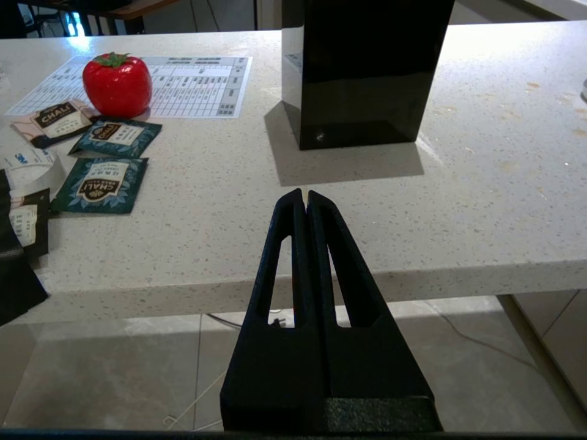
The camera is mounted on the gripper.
Q: distance between point x=386, y=266 and point x=196, y=283 (centimeters)? Roughly is fine.
Answer: 14 cm or so.
What is the distance between the camera and point x=73, y=376 (centimeters)? Roughly is fine.
Answer: It's roughly 115 cm from the lens.
Point x=425, y=307 — depth (centimeters)? Roughly is fine.
Answer: Approximately 132 cm.
